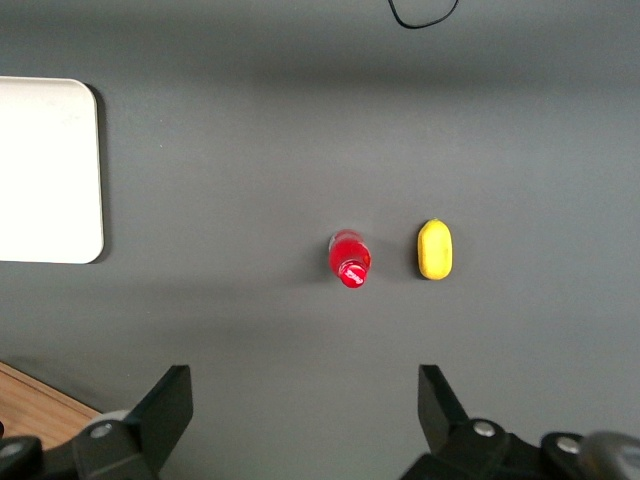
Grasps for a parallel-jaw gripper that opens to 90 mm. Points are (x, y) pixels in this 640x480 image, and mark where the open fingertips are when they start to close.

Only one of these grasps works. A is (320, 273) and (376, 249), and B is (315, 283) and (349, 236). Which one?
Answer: A

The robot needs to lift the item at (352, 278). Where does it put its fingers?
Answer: [[327, 270], [370, 255]]

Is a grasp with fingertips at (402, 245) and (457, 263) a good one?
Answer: Yes

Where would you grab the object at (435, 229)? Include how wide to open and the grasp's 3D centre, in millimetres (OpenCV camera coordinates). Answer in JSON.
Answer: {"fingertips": [[406, 255], [455, 248]], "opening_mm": 74, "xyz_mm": [158, 18, 572]}

